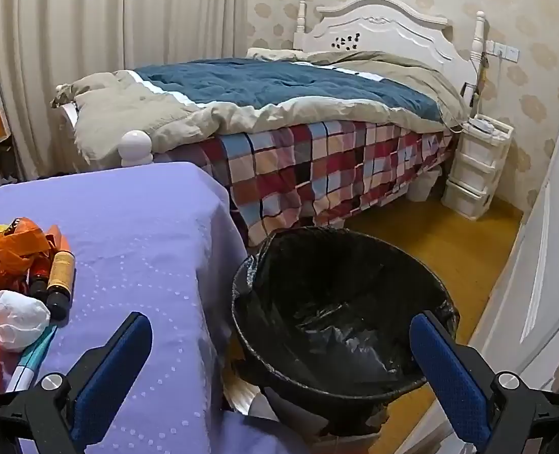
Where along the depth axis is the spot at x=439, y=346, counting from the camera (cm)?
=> 8.5 centimetres.
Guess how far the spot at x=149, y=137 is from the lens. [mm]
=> 521 millimetres.
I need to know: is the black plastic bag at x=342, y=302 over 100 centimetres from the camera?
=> No.
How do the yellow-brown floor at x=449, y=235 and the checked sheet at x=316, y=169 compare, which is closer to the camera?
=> The checked sheet.
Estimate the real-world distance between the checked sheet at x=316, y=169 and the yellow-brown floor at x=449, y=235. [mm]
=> 1017 millimetres.
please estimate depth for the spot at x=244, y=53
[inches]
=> 93.8 inches.
